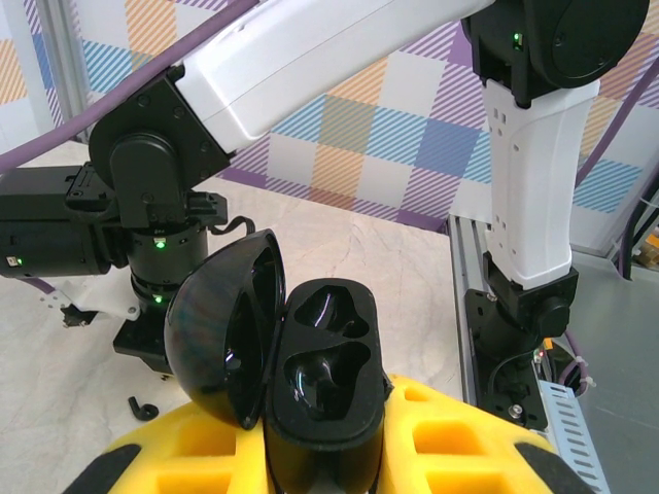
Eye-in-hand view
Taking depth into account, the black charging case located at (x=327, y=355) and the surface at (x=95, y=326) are 429 mm apart.
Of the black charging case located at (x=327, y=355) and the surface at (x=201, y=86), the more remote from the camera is the surface at (x=201, y=86).
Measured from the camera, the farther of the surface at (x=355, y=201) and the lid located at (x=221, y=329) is the surface at (x=355, y=201).
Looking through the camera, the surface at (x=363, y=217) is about 695 mm away.
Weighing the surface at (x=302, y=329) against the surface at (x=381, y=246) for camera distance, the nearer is the surface at (x=302, y=329).
